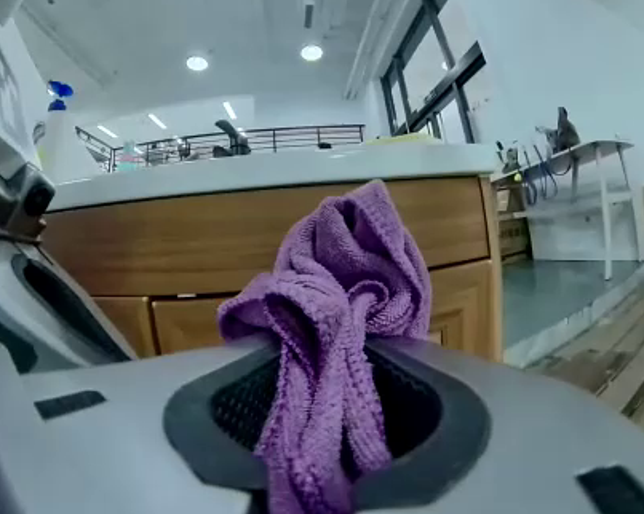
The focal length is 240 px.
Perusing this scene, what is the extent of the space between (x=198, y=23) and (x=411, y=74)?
4.806 metres

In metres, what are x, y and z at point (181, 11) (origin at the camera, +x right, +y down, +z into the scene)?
(-3.025, -4.796, 2.977)

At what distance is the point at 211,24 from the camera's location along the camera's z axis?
11.410 ft

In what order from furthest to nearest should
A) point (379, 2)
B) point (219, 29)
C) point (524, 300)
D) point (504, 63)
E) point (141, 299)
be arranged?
point (219, 29) → point (379, 2) → point (504, 63) → point (524, 300) → point (141, 299)

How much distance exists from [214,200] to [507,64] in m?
3.073

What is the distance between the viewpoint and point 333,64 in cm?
512.0

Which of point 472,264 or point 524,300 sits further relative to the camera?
point 524,300

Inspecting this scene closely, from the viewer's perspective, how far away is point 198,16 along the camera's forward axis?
3.206 meters

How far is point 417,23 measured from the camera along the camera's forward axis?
10.281ft

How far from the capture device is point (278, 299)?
0.085 meters

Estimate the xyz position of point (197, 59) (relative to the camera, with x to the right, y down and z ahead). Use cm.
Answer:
(-310.2, -455.3, 423.8)

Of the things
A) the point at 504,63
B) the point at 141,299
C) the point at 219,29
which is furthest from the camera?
the point at 219,29

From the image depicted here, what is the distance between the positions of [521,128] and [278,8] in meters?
5.051

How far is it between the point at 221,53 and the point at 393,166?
22.653 ft

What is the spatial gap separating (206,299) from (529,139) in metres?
1.941

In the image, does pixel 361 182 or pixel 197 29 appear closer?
pixel 361 182

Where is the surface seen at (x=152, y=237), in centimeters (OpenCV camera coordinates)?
(-12.7, -1.1, 16.1)

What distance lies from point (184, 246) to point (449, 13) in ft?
15.917

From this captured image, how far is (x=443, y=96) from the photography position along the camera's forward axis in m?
3.108

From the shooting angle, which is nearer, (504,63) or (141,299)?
(141,299)

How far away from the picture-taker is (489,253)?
0.183 m

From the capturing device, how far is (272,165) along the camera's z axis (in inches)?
6.36

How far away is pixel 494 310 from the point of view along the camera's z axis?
185 millimetres
